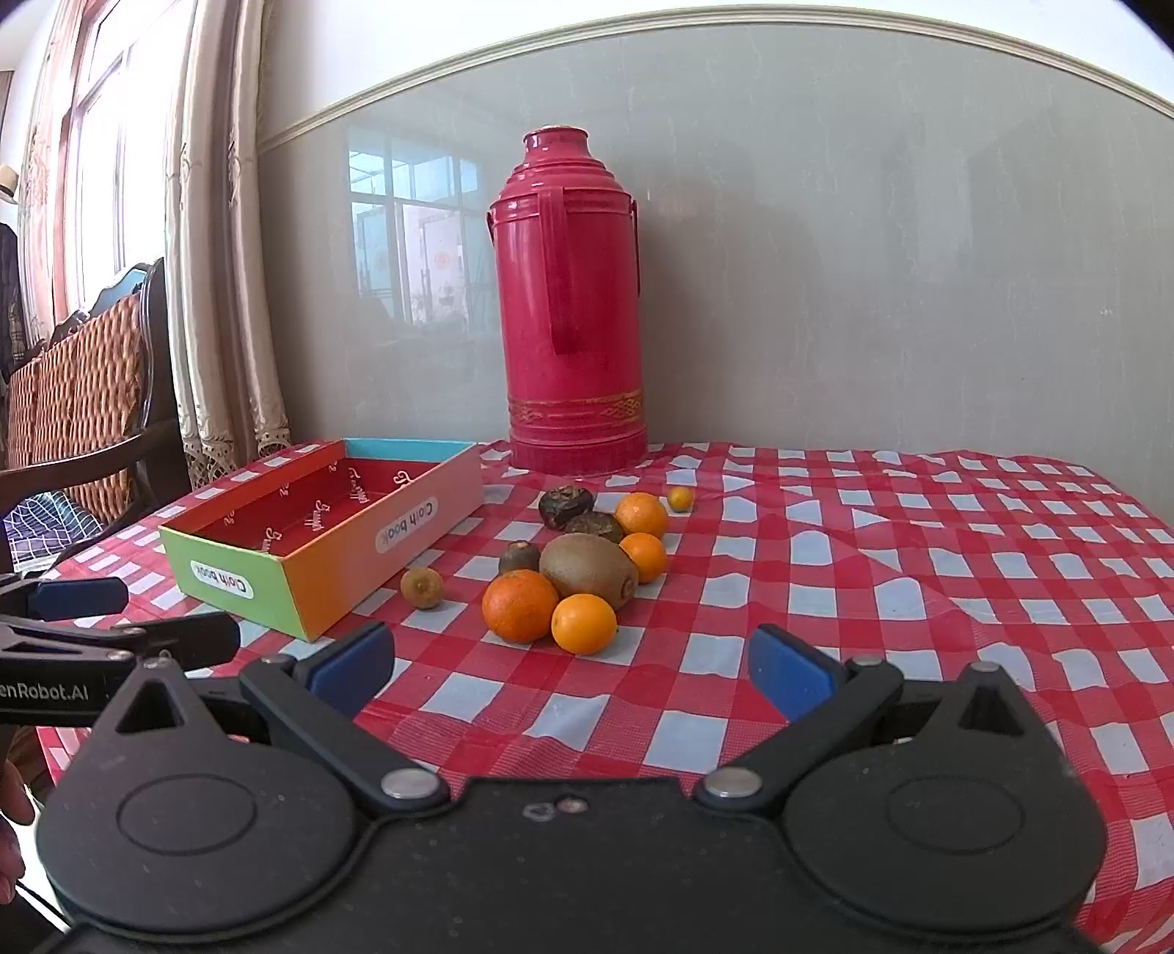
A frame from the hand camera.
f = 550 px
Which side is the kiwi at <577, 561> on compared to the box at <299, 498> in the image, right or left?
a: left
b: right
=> b: right
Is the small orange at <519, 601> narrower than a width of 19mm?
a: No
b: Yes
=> a: No
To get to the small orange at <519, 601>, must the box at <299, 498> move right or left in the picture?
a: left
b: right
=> b: right
